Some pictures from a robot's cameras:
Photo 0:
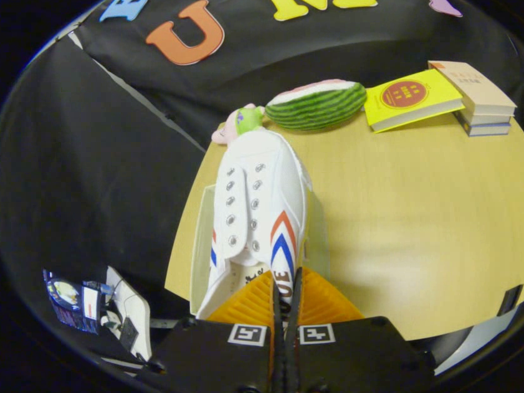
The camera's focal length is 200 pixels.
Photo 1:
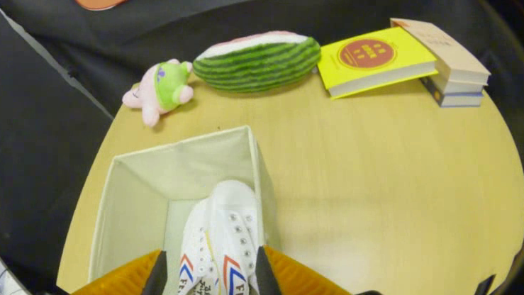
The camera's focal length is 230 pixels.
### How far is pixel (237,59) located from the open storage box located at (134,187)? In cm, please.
33.7 cm

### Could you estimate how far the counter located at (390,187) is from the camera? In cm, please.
33.3 cm

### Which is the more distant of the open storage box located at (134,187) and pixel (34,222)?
Pixel (34,222)

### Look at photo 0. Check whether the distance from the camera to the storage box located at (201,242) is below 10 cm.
Nope

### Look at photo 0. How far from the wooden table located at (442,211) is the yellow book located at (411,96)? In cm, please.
34.0 cm

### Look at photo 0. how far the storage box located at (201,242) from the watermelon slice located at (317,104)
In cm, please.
44.5 cm

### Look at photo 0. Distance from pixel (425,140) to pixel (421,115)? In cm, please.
7.5 cm

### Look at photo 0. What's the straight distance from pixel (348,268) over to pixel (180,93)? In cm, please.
95.8 cm

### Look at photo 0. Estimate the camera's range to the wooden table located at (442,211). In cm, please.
27.4 cm

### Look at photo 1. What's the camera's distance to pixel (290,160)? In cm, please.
40.3 cm

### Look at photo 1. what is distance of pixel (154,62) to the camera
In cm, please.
68.0 cm

